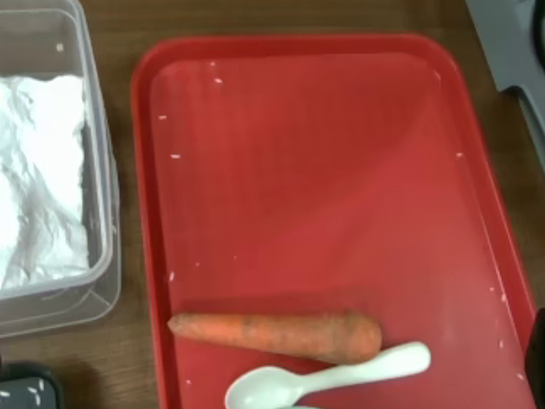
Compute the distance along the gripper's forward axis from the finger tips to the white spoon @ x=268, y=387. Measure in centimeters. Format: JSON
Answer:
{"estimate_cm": 18.8}
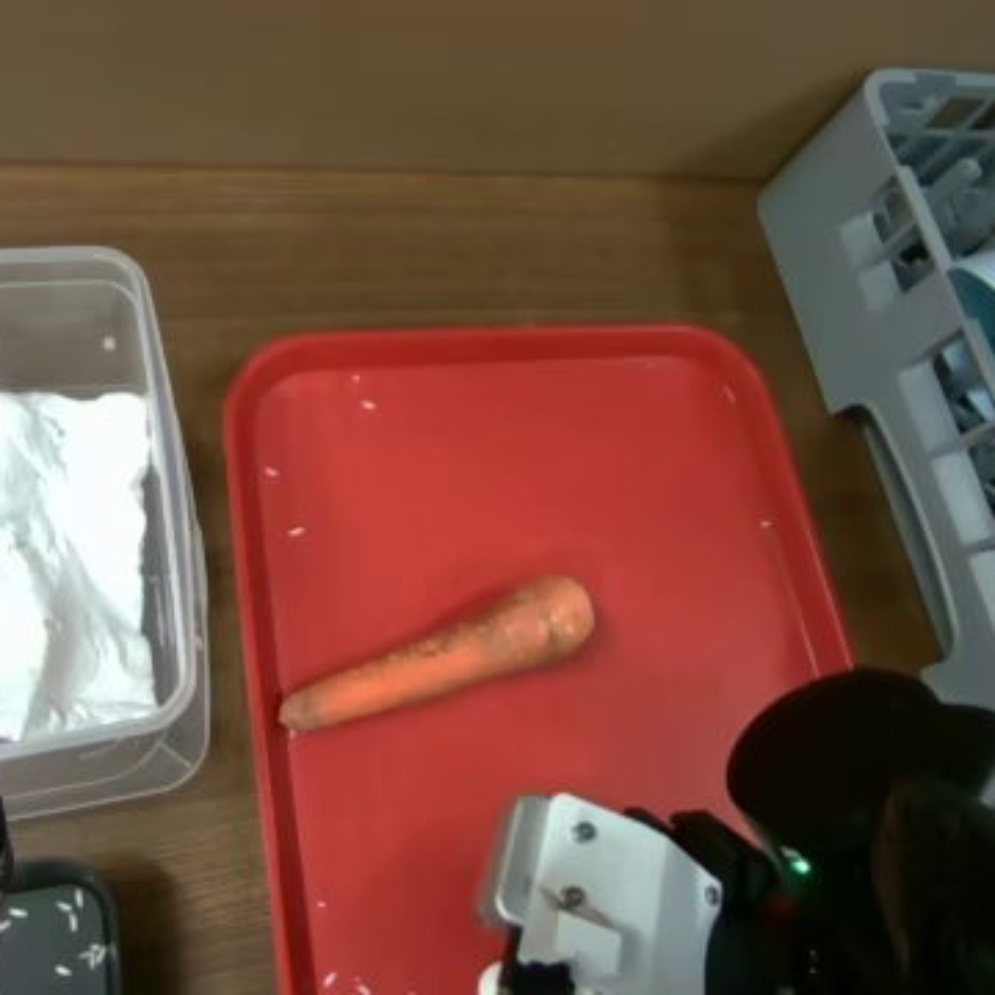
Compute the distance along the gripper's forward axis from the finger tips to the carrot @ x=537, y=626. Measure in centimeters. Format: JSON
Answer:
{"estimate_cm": 26.1}
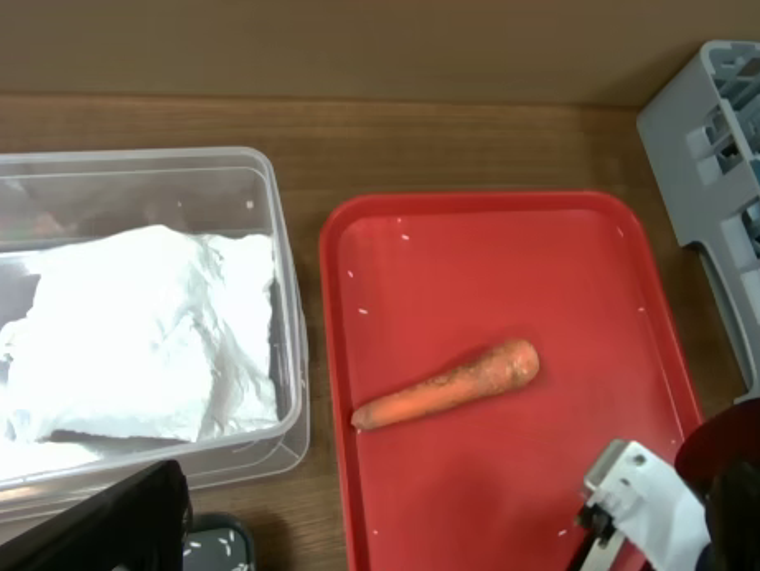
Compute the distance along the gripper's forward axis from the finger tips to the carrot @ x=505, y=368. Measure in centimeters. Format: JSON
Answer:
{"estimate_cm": 26.4}
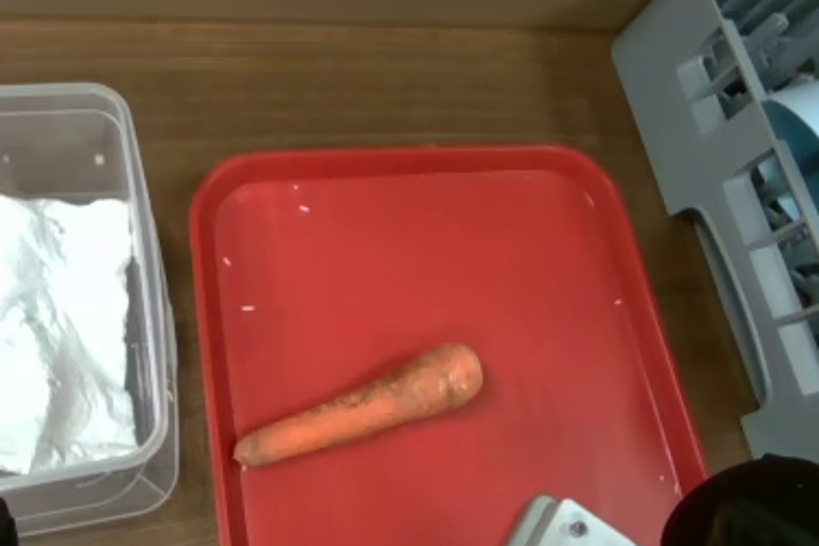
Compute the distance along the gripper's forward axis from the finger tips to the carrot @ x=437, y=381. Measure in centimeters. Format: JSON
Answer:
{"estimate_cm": 26.2}
